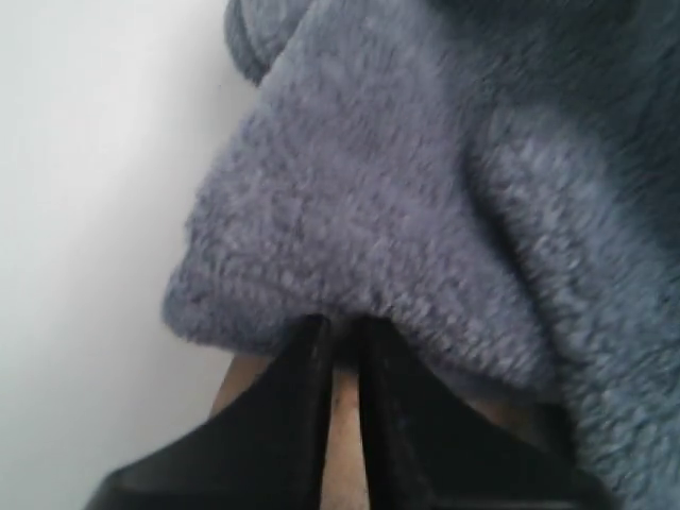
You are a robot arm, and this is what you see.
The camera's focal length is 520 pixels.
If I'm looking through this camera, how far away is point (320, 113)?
About 13.1 cm
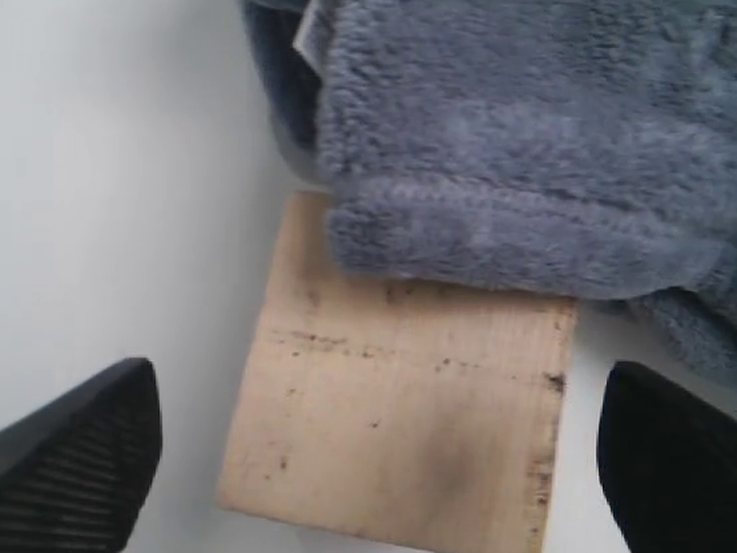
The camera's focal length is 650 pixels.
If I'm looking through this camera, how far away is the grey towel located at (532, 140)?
About 13.7 cm
